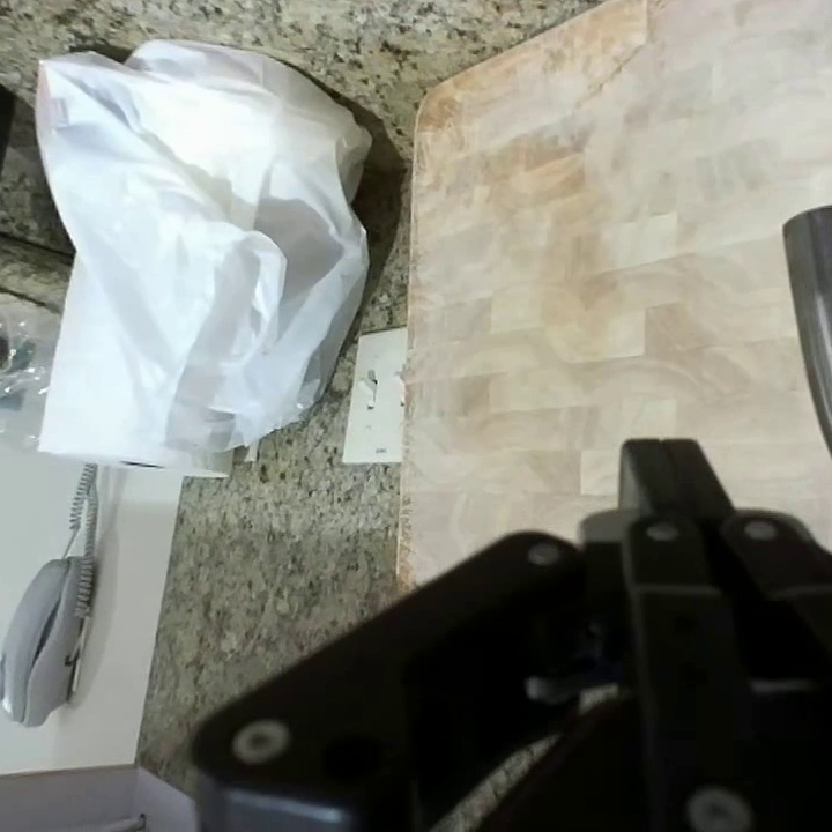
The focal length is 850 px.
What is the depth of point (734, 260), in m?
0.42
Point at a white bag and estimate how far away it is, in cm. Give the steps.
Location: (205, 151)
Endpoints: (75, 249), (365, 246)
Span in the image = √((365 − 75)² + (249 − 246)²) = 290 px
Physical span ≈ 21.0 cm
Distance = focal length × physical span ÷ span in the image = 850 × 21.0 ÷ 290 = 61.6 cm
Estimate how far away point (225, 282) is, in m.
0.59
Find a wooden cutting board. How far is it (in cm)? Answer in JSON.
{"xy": [626, 148], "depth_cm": 48.1}
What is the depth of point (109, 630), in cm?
101.4
